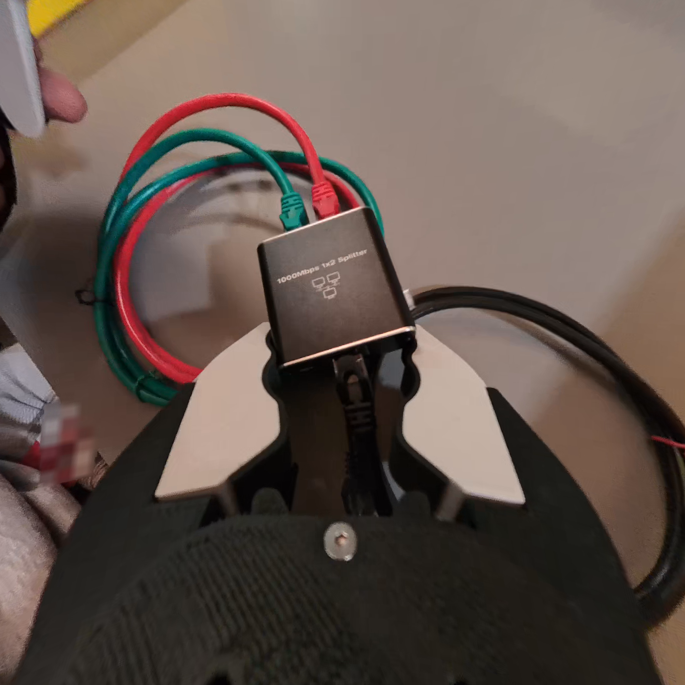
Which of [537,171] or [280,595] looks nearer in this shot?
[280,595]

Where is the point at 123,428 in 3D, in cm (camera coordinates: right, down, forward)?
(-11.8, 4.6, 15.5)

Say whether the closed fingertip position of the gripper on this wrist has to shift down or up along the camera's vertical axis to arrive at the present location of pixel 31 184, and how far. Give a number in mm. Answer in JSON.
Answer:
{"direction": "up", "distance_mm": 106}

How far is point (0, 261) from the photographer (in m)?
0.191

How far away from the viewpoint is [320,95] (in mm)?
206

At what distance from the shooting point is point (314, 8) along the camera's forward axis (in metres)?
0.229

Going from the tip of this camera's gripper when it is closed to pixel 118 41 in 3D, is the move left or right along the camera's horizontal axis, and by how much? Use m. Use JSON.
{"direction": "left", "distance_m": 0.186}

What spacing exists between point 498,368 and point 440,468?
100mm

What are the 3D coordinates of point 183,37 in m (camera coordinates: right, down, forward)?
(-0.129, -0.248, 0.234)

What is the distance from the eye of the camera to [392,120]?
194 millimetres

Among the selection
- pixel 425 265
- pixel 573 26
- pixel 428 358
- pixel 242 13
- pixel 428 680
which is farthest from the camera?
pixel 242 13

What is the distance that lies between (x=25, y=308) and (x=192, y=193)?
0.127 m

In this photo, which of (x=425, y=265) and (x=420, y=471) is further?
(x=425, y=265)

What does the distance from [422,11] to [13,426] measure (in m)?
0.475

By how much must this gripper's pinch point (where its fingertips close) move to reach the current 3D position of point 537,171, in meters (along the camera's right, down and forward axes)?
(0.119, -0.097, 0.029)

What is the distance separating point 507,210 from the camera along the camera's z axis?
170 millimetres

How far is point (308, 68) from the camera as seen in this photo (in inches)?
8.40

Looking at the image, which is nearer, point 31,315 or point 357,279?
point 357,279

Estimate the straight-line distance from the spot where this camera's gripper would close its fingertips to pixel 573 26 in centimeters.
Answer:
27.5

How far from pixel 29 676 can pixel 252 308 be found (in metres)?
0.144

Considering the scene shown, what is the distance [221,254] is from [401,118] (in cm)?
15.1

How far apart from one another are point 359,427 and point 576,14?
323 mm

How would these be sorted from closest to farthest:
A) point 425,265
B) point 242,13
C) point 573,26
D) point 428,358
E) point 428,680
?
point 428,680, point 428,358, point 425,265, point 573,26, point 242,13

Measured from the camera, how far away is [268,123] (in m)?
0.203

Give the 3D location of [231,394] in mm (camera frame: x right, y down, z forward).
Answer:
(-33, 16, 87)

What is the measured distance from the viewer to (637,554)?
4.80 inches

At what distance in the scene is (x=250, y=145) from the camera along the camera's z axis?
163mm
